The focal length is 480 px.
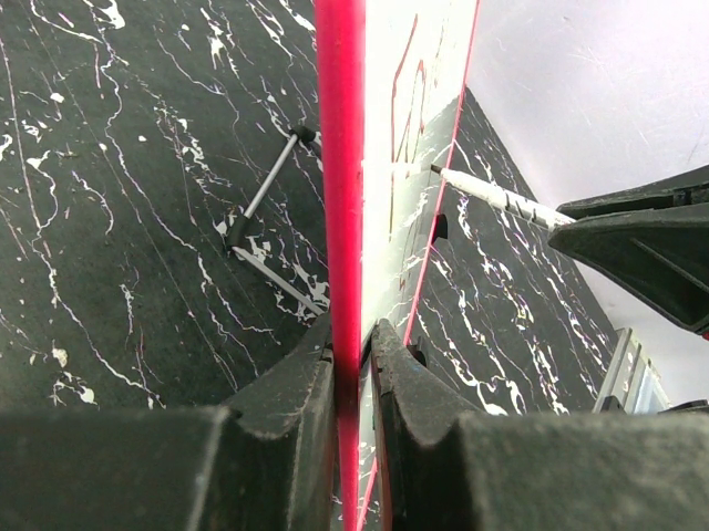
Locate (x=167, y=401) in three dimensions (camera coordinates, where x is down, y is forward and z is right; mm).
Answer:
(69, 243, -95)

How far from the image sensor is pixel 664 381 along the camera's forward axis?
0.737 meters

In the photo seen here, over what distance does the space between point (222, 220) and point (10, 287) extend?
0.125 m

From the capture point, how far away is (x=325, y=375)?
9.8cm

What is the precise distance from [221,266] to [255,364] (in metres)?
0.065

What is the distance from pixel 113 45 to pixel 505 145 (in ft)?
1.900

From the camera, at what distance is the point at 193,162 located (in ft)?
1.045

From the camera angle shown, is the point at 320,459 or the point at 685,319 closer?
the point at 320,459

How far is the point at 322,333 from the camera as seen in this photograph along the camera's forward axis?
0.122 meters

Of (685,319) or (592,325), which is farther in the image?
(592,325)

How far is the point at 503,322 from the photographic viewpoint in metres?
0.499

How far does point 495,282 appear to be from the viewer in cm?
52.2

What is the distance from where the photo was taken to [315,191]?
38.7 cm

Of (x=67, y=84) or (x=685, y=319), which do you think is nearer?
(x=685, y=319)

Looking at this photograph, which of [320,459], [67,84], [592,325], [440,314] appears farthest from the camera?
[592,325]

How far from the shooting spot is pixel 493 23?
0.704m

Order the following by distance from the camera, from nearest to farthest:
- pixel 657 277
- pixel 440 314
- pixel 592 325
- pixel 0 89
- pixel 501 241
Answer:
pixel 657 277 < pixel 0 89 < pixel 440 314 < pixel 501 241 < pixel 592 325

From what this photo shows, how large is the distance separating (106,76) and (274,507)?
321 millimetres

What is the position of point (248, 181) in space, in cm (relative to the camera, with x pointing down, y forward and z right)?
(-5.9, 34.3, -7.5)

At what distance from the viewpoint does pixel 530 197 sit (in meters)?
0.704

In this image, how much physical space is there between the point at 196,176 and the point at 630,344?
682 millimetres

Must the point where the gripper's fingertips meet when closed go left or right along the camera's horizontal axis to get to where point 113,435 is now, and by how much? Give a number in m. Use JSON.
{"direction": "left", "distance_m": 0.017}

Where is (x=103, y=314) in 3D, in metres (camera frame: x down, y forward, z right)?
(0.025, 0.240, -0.126)

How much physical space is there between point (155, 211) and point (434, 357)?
24.4 centimetres

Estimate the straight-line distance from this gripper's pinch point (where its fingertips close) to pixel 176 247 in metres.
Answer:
0.173

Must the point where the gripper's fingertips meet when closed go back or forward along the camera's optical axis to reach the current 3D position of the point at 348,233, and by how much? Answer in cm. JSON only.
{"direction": "back", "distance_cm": 5.7}

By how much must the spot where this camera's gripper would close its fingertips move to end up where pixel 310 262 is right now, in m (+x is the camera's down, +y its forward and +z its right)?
(-0.021, 0.201, -0.032)
